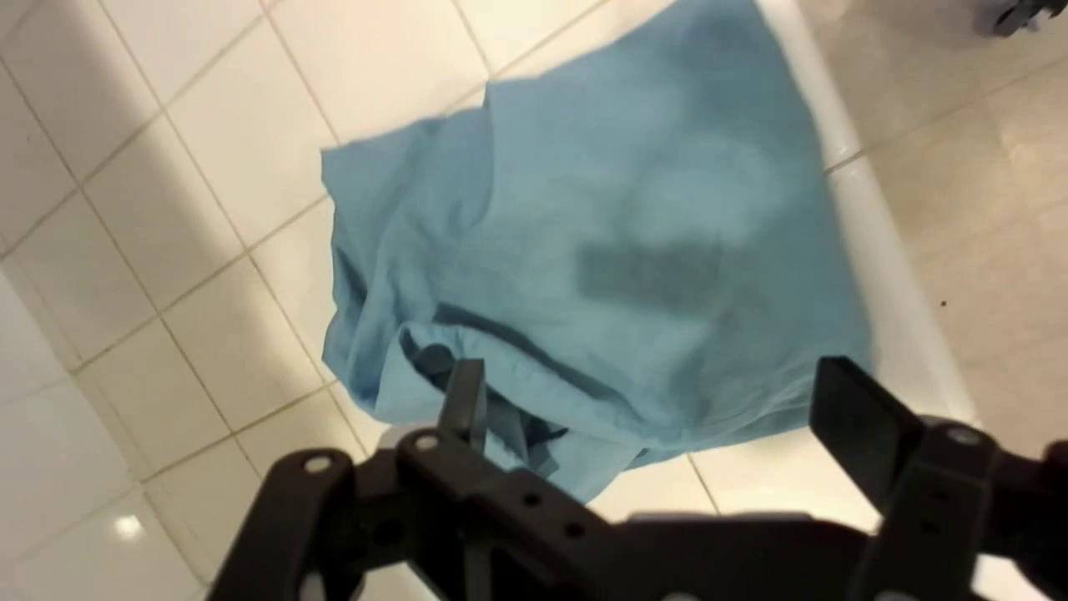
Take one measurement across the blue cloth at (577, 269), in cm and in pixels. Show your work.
Real size ≈ 29.4 cm
Edge pixels: (324, 357), (825, 184)
Size in the image = √((825 - 324)² + (357 - 184)²) = 530 px
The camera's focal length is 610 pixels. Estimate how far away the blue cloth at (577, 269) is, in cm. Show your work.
Distance = focal length × real size / size in the image = 610 × 29.4 / 530 = 33.8 cm
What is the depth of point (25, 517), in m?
0.47
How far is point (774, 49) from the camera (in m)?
0.27
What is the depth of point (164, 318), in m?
0.49
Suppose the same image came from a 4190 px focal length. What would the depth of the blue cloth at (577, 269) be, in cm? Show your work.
Distance = focal length × real size / size in the image = 4190 × 29.4 / 530 = 232.4 cm
